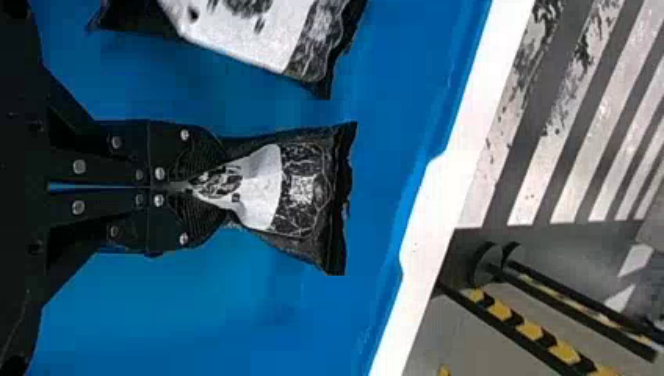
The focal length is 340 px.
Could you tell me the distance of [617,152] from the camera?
3124 mm

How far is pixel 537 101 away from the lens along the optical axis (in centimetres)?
194.4

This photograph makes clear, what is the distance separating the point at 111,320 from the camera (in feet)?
0.695

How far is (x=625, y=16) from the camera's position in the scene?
87.40 inches

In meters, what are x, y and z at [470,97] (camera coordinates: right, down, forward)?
(0.137, -0.088, 0.335)

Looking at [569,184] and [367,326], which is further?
[569,184]

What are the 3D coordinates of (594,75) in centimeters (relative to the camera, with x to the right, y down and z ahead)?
(176.7, -74.8, 226.3)

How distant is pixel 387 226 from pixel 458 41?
4.93 inches

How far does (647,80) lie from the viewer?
2.908 metres

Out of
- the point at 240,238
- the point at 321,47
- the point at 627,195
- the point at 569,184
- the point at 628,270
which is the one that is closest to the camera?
the point at 321,47

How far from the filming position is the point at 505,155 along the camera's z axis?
1946 mm

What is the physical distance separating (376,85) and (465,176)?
194 mm

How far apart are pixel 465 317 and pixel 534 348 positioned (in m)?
1.053

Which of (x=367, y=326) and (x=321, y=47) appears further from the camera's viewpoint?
(x=367, y=326)

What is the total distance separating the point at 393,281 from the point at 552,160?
257.8 cm

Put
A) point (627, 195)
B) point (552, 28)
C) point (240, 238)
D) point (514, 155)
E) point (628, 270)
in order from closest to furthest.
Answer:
point (240, 238), point (552, 28), point (514, 155), point (627, 195), point (628, 270)

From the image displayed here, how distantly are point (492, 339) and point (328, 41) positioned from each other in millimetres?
2438

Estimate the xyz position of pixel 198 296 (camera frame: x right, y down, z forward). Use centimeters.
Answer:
(-9.7, 7.9, 24.3)

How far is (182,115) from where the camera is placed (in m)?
0.200

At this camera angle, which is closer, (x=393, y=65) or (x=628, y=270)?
(x=393, y=65)

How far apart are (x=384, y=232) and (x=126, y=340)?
0.612 ft

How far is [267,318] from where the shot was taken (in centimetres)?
28.4

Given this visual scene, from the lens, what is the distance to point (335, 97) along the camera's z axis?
25.2 centimetres
